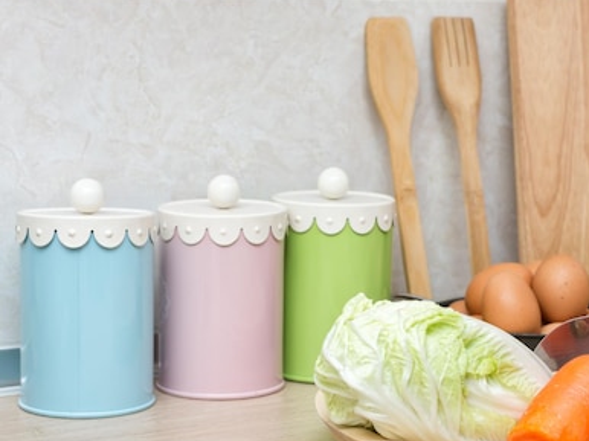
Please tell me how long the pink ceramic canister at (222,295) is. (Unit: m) Around 0.18 m.
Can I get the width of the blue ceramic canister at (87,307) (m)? Around 0.10 m.
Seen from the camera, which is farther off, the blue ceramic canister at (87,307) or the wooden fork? The wooden fork.
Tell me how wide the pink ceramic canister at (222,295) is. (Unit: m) Around 0.10 m.
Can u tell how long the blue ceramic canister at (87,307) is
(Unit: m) Around 0.18 m.
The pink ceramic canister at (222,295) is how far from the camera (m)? Around 1.54 m.
